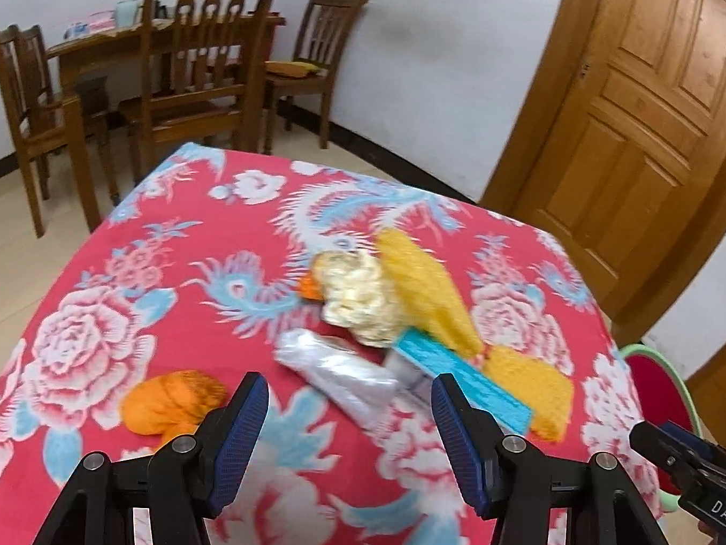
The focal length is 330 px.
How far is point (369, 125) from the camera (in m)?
1.62
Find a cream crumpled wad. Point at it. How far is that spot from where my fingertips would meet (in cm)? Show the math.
Where the fingertips would meet: at (352, 379), depth: about 13.1 cm
Cream crumpled wad: at (358, 299), depth: about 19.5 cm
Forward = object depth - fingertip depth = 19.5 - 13.1 = 6.4 cm
Right of the fingertips: about 0.3 cm
Down from the fingertips: about -3.1 cm
Total distance = sqrt(forward^2 + right^2 + down^2) = sqrt(6.4^2 + 0.3^2 + (-3.1)^2) = 7.1 cm
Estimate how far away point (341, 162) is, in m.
1.68
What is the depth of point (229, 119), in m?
0.91
